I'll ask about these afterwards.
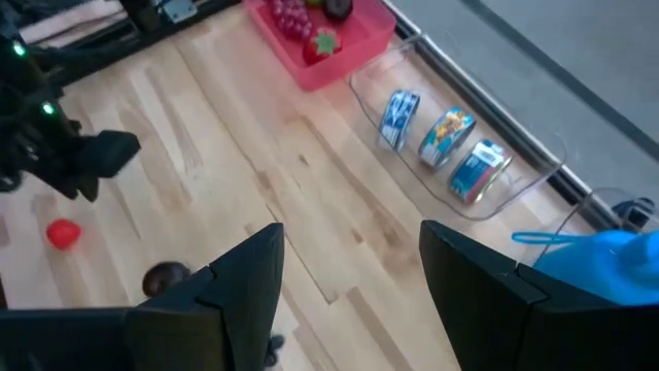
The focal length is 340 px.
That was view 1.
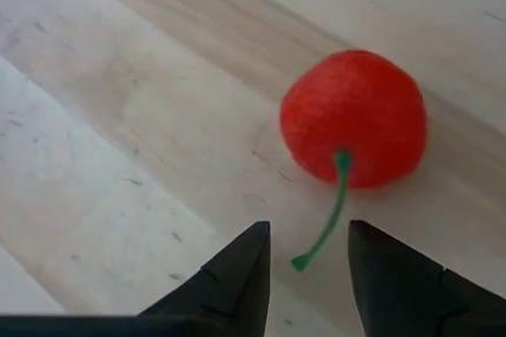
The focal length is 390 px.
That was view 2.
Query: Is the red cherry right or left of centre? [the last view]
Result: Right
